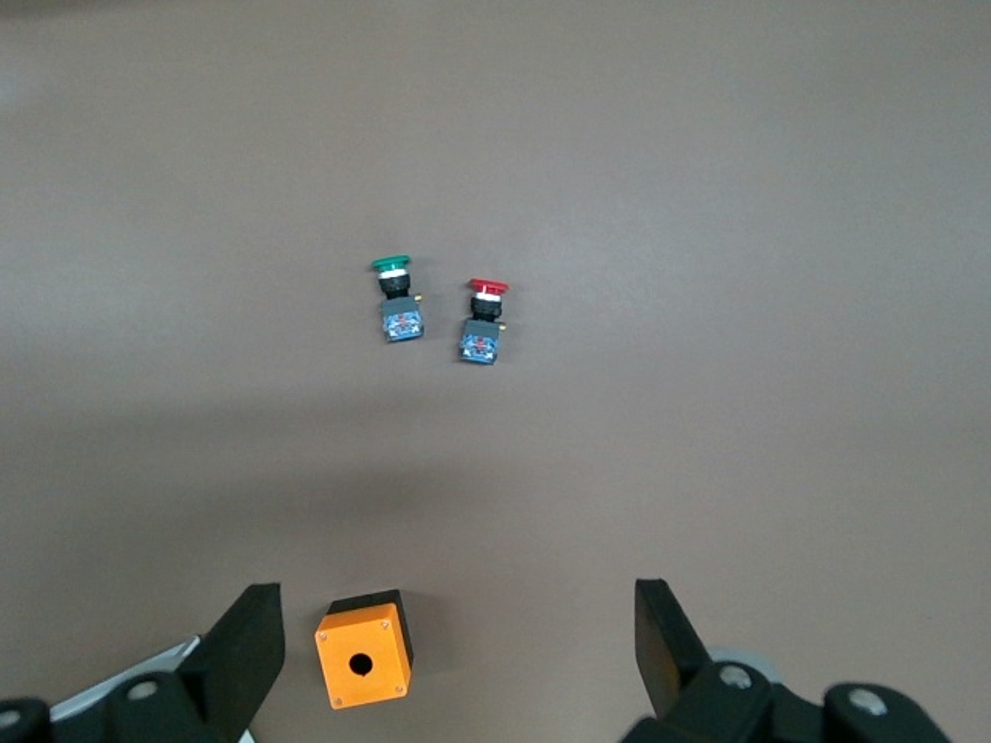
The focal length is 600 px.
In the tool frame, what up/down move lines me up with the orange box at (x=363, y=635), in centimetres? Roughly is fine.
Shift 23 cm down.

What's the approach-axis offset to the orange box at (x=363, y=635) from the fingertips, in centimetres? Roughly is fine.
The orange box at (x=363, y=635): 36 cm.

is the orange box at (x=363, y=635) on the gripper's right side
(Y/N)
N.

